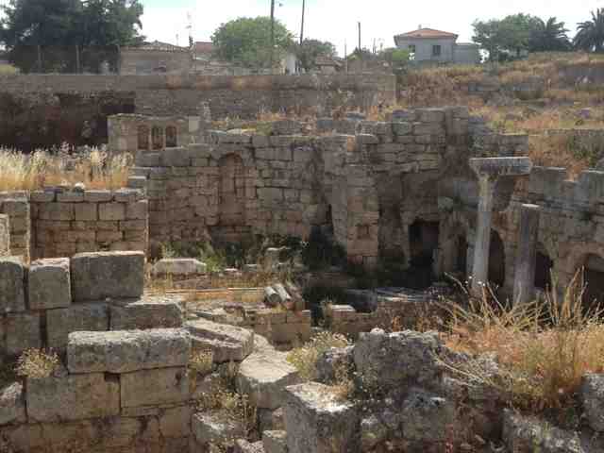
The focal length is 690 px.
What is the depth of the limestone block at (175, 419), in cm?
589.5
